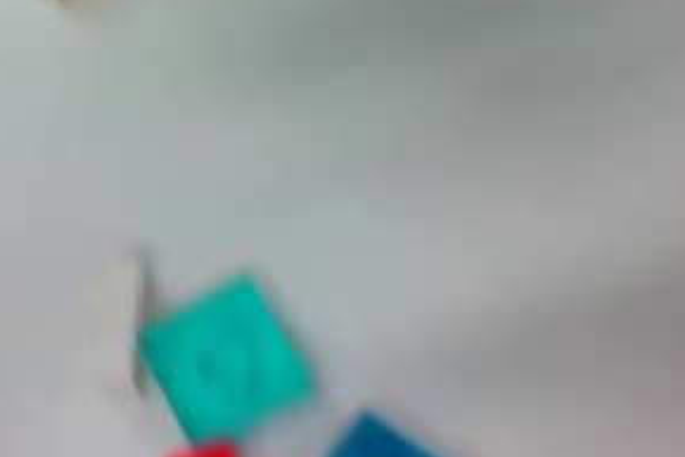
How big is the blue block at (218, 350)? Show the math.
True size ≈ 3.2 cm
Edge pixels: (194, 304), (258, 423)
Size in the image = √((258 - 194)² + (423 - 304)²) = 135 px
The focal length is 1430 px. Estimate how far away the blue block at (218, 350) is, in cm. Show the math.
Depth = focal length × true size / size in the image = 1430 × 3.2 / 135 = 33.9 cm
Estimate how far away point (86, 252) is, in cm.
36.8
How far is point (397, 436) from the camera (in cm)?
31.7
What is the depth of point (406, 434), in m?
0.326
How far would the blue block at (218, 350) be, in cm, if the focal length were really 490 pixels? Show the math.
Depth = focal length × true size / size in the image = 490 × 3.2 / 135 = 11.6 cm
